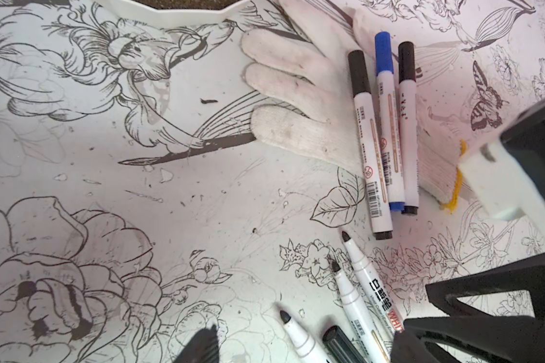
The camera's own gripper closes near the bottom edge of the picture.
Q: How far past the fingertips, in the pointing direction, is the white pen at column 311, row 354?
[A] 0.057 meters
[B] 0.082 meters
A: A
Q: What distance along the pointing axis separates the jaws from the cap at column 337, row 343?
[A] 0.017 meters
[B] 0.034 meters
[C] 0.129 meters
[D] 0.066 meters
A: D
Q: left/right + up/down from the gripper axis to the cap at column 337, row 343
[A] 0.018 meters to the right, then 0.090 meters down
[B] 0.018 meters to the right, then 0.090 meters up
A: A
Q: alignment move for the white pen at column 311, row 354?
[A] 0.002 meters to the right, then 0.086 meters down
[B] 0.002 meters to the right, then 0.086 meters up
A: A
